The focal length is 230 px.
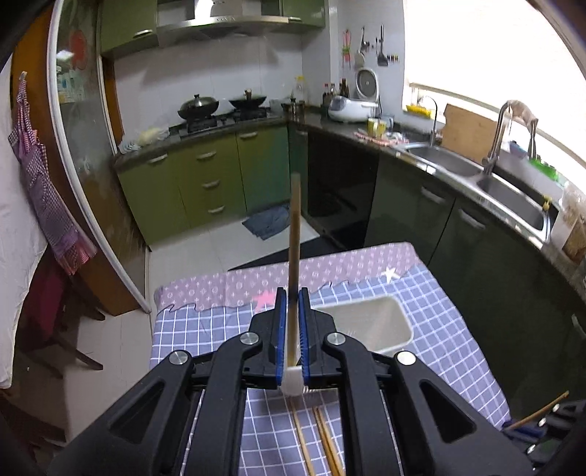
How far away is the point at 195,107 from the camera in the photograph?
128.3cm

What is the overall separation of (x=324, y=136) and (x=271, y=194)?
773 mm

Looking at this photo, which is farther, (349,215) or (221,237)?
(221,237)

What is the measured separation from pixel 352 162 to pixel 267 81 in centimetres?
135.2

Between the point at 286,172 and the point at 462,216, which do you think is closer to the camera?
the point at 462,216

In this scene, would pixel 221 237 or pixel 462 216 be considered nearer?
pixel 462 216

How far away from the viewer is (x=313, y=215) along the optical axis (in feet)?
5.59

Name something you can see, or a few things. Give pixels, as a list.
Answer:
- long wooden chopstick (294,234)

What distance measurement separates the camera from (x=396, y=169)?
843 millimetres

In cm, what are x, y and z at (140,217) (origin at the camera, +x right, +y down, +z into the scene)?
(-110.8, -16.6, 138.5)

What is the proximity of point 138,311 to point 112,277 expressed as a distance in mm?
321

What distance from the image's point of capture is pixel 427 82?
3.130ft

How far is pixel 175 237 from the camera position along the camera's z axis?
1641mm

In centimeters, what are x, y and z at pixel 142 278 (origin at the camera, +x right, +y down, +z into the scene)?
(-99.8, 25.7, 126.3)

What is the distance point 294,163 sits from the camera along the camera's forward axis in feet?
5.48

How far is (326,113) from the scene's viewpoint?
153.3 centimetres

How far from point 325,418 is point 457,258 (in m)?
0.76

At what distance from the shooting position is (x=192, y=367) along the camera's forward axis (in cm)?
6.5
